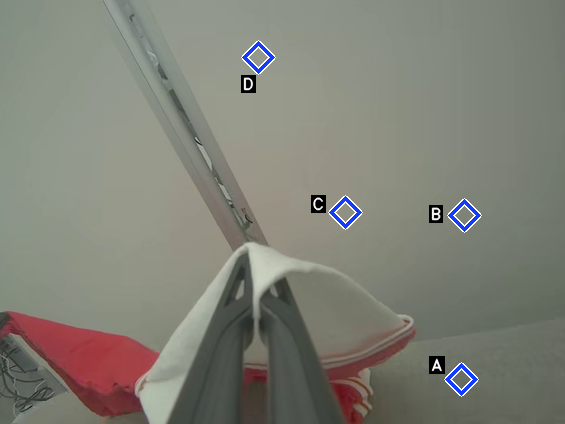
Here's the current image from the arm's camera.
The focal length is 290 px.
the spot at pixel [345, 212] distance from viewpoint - 19.8 inches
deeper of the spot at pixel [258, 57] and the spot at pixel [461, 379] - The spot at pixel [258, 57]
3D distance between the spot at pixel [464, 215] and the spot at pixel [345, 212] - 6.8 inches
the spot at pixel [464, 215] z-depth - 18.2 inches
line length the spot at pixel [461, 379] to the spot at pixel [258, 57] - 18.3 inches
